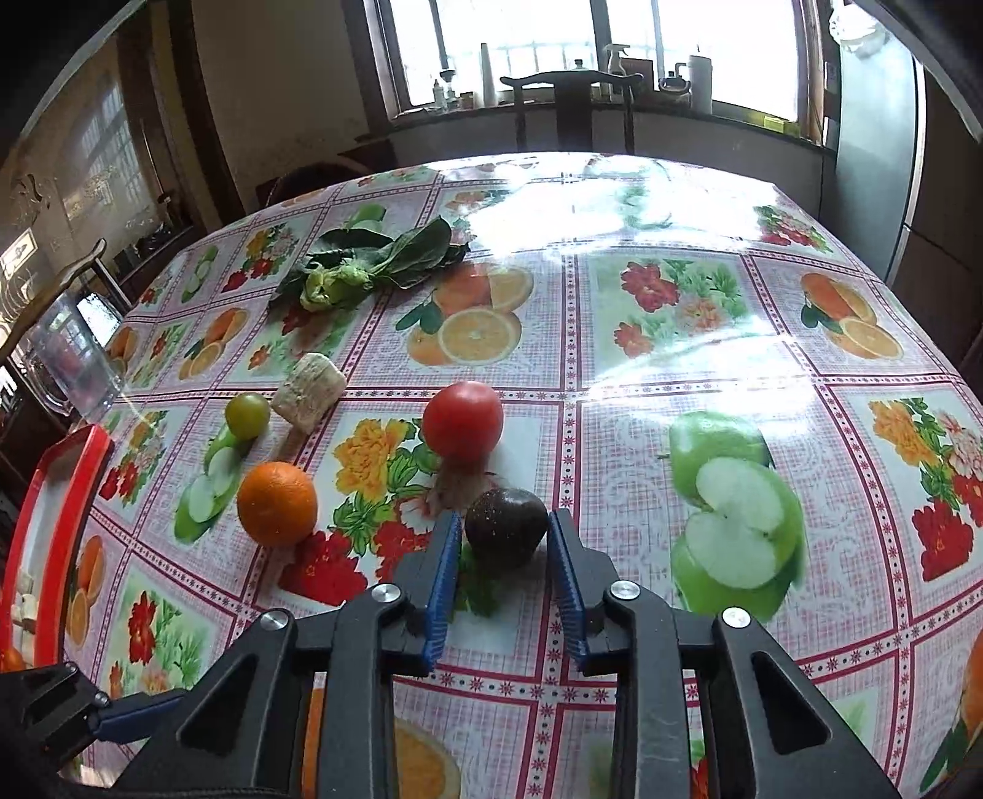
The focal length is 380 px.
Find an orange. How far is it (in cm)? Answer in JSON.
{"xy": [276, 503], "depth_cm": 12.1}
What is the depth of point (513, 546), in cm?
11.5
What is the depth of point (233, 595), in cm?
12.2
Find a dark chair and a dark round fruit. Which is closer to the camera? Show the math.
Dark chair: pixel (574, 102), depth ≈ 87.8 cm
Dark round fruit: pixel (506, 525), depth ≈ 11.5 cm
Depths: 11.5 < 87.8
Answer: dark round fruit
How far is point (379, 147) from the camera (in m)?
1.183
